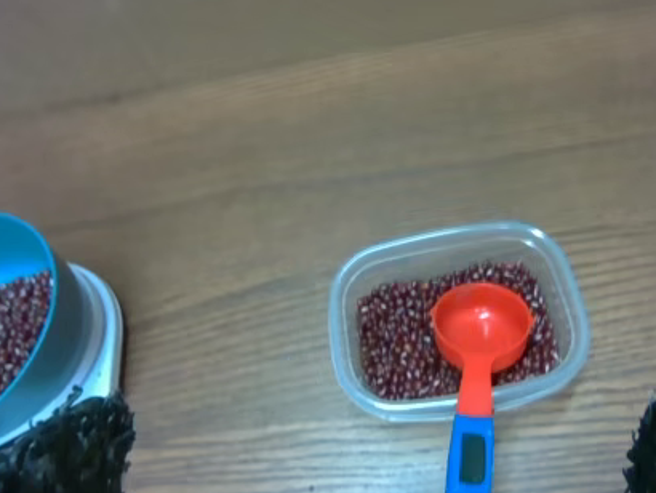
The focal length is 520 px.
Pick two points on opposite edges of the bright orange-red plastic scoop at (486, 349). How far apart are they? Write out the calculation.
True size ~ 5.3 cm
Endpoints: (439, 349), (524, 349)
Size in pixels = 524 - 439 = 85 px
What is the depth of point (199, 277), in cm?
44.5
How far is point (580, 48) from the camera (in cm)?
51.8
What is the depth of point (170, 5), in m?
0.480
